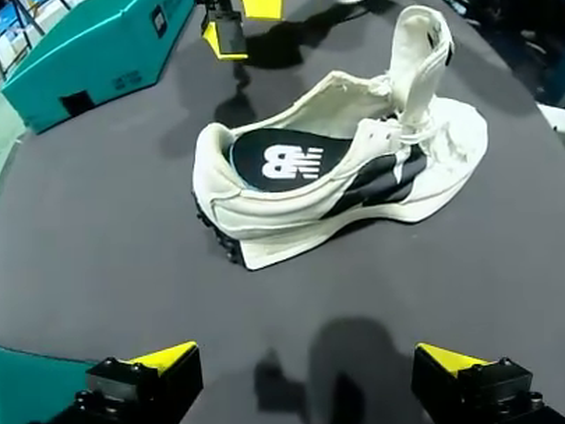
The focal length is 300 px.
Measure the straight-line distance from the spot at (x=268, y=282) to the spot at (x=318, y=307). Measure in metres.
0.048
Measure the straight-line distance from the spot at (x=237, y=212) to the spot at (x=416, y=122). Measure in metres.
0.139
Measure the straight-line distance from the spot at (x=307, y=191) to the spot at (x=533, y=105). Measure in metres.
0.442
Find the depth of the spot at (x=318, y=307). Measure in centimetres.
23.2
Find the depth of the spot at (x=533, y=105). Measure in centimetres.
32.7
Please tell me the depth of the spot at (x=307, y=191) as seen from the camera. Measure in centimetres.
18.8
